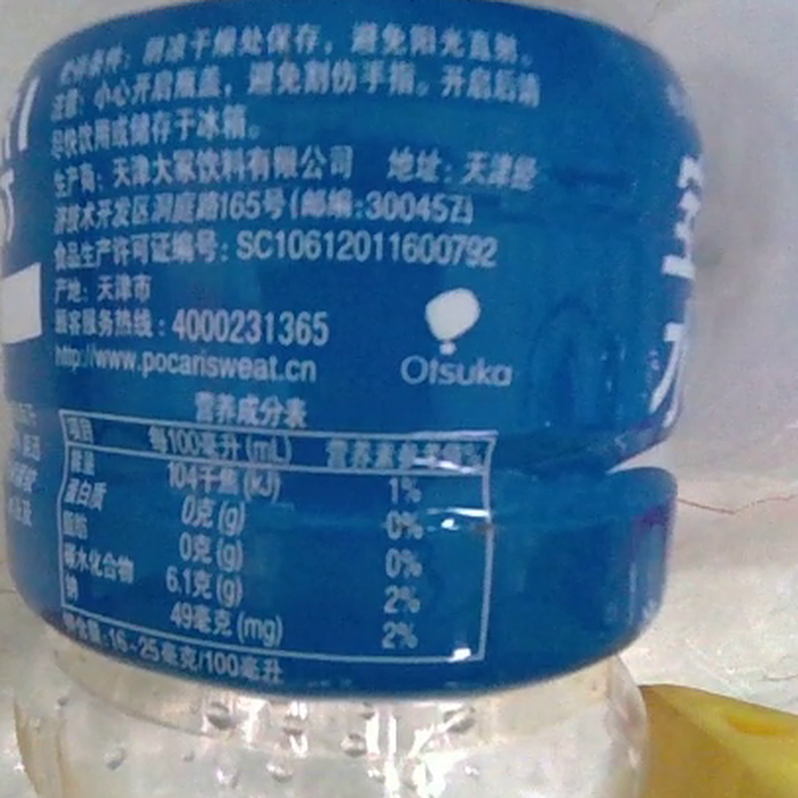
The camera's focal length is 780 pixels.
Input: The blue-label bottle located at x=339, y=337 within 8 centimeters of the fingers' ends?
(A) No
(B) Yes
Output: B
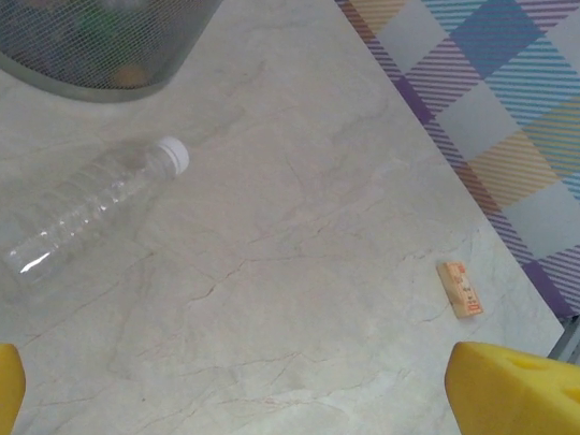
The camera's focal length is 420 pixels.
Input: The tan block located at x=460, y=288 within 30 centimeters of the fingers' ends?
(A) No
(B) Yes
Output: A
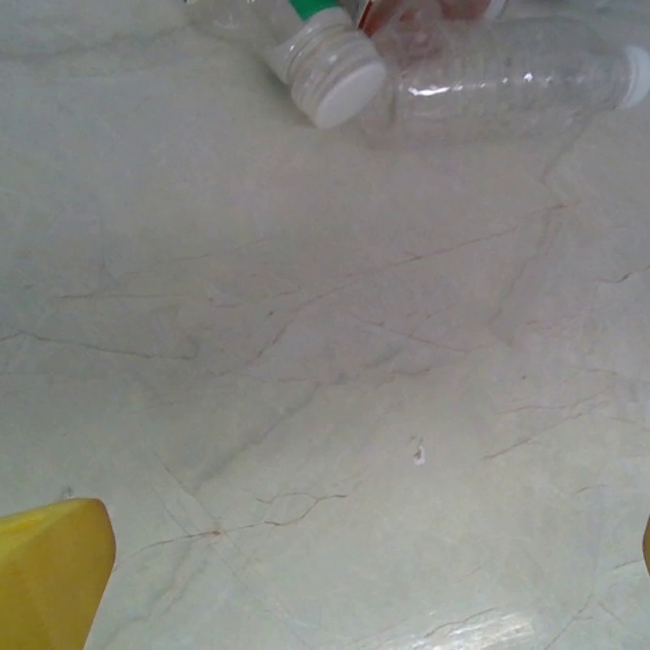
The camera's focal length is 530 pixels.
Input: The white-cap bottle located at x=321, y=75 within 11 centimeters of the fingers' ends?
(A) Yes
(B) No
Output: B
